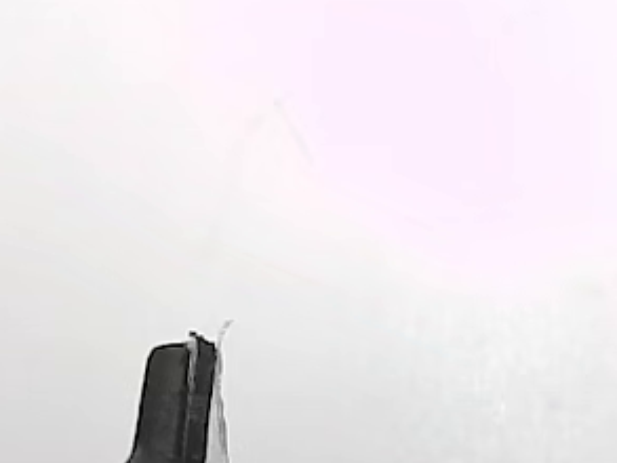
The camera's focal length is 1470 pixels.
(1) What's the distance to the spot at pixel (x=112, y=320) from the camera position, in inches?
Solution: 8.9
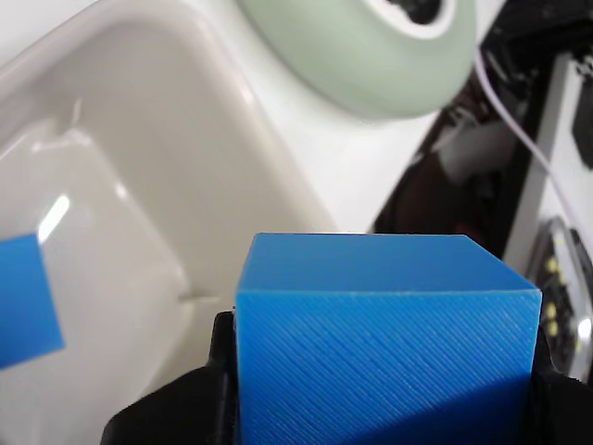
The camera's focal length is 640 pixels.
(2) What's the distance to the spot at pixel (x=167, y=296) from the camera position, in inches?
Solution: 12.9
